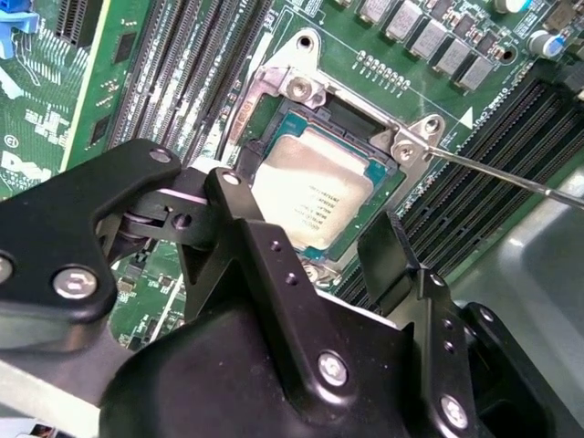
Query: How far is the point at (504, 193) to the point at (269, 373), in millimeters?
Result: 130 mm or so.
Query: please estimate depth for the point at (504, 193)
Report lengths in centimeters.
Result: I'd say 14.8 cm.
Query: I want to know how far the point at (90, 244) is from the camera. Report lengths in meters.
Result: About 0.066 m from the camera.
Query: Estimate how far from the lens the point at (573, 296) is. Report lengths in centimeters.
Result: The camera is 13.0 cm from the point at (573, 296).
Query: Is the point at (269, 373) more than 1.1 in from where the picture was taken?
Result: yep
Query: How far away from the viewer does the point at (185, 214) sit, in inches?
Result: Roughly 4.0 in from the viewpoint.
